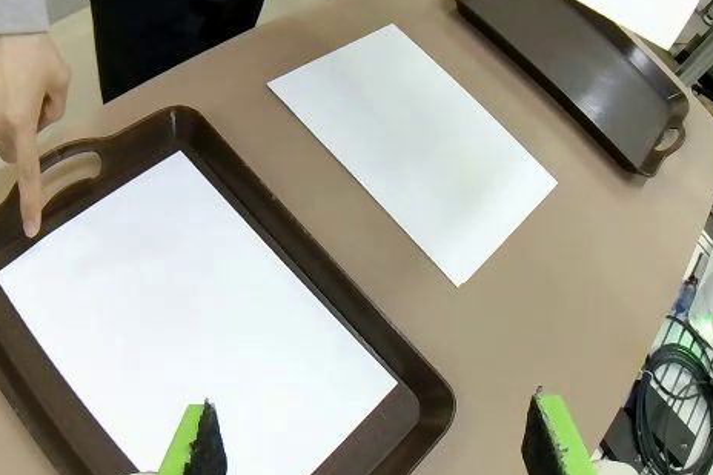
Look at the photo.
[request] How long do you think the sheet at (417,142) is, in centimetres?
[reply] Roughly 29.4 centimeters.
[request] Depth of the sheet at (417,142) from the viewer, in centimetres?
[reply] Roughly 61.0 centimeters.
